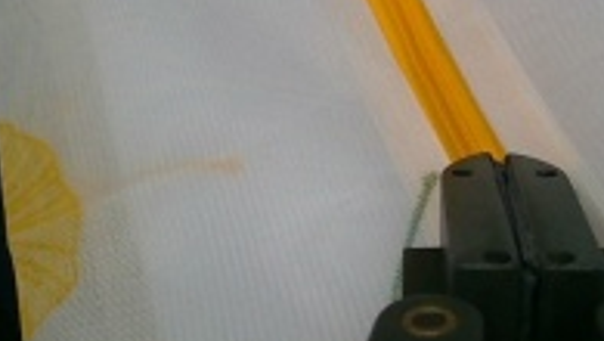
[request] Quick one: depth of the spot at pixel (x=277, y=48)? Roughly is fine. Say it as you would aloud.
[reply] Six inches
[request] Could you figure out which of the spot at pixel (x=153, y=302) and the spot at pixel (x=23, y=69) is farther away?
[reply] The spot at pixel (x=23, y=69)
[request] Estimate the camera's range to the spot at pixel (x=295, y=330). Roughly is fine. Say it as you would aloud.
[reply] Five inches
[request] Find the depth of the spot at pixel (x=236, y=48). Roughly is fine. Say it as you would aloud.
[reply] Six inches
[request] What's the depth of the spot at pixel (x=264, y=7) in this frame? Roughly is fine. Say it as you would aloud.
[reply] Six inches
